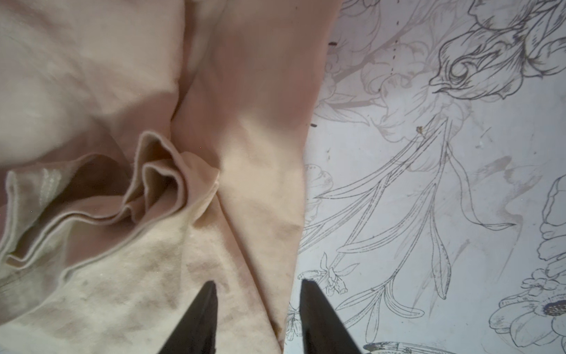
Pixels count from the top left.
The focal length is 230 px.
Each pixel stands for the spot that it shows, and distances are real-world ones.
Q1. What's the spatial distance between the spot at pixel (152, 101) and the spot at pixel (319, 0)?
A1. 0.101 metres

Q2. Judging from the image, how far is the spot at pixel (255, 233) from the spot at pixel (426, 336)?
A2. 0.173 metres

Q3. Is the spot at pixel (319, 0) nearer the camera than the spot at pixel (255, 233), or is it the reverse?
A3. The spot at pixel (319, 0)

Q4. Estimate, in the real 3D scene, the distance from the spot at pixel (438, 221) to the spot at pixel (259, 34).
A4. 0.168 metres

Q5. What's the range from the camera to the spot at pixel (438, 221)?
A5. 0.179 metres

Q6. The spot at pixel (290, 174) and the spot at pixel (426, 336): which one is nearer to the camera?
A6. The spot at pixel (290, 174)

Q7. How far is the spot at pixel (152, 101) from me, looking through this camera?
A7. 0.122 metres

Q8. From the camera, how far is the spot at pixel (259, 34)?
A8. 0.119 metres

